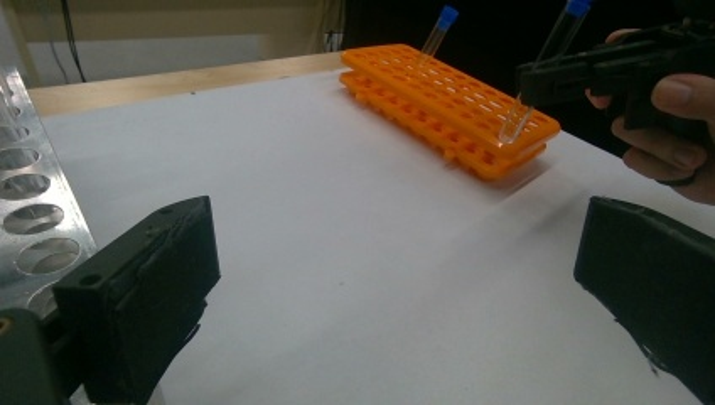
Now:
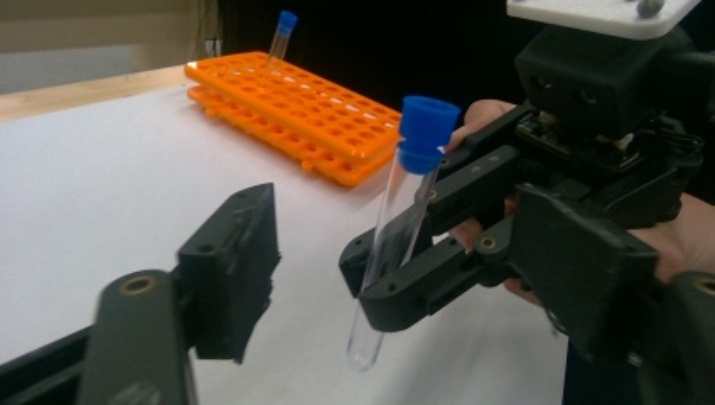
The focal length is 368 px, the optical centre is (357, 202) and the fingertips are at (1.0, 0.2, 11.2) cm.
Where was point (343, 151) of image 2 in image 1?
[490, 143]
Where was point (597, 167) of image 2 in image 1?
out of view
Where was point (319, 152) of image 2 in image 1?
[462, 143]
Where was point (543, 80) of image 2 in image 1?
out of view
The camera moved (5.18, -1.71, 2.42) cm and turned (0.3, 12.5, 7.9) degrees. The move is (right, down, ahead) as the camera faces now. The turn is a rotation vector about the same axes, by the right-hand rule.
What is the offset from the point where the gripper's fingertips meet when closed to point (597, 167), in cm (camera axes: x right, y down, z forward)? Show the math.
In image 1: out of view, so can't triangulate
Estimated depth ≈ 13.0 cm
Right of the camera = (x − centre x) × depth ÷ focal length = (597 − 357) × 13.0 ÷ 368 = 8.5 cm
Down from the camera = (y − centre y) × depth ÷ focal length = (167 − 202) × 13.0 ÷ 368 = -1.2 cm
Offset = (right, down, depth) − fingertips = (8.5, -1.2, 13.0) − (1.0, 0.2, 11.2) = (7.5, -1.4, 1.8) cm
Between the fingers? no
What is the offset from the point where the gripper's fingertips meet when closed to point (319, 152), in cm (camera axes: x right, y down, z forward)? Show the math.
In image 1: (462, 143)
Lens distortion: small
Corrected for the turn = (462, 143) rotated by (-0.3, -12.5, -7.9) degrees = (371, 139)
Shift in x = 371 − 319 = 52 px
Pixels from centre = 371 − 357 = 14 px
Depth = (focal length × move right − pixels from centre × move ahead) ÷ shift = (368 × 5.18 − 14 × 2.42) ÷ 52 = (1906.24 − 33.88) ÷ 52 = 1872.36 ÷ 52 = 36.0 cm
Right of the camera = (x − centre x) × depth ÷ focal length = (319 − 357) × 36.0 ÷ 368 = -3.7 cm
Down from the camera = (y − centre y) × depth ÷ focal length = (152 − 202) × 36.0 ÷ 368 = -4.9 cm
Offset = (right, down, depth) − fingertips = (-3.7, -4.9, 36.0) − (1.0, 0.2, 11.2) = (-4.7, -5.1, 24.8) cm
Between the fingers? no
